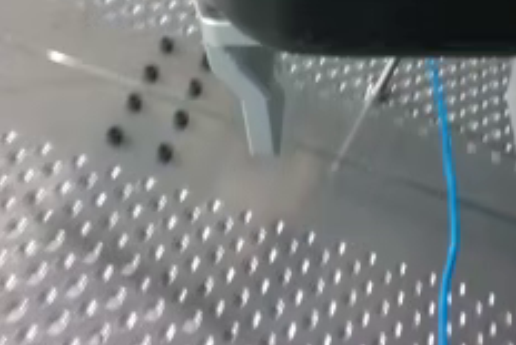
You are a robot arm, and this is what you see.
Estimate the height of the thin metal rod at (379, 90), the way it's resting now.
1.6 cm.
